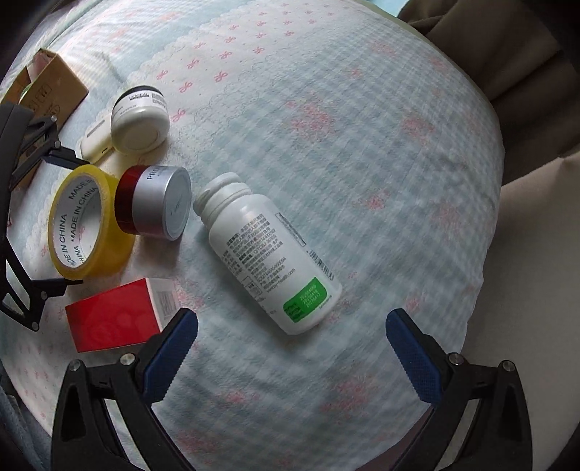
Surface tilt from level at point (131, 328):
3°
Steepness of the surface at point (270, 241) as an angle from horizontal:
12°
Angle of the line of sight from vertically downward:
10°
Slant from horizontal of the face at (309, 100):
0°
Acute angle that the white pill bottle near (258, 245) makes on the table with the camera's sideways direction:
49°
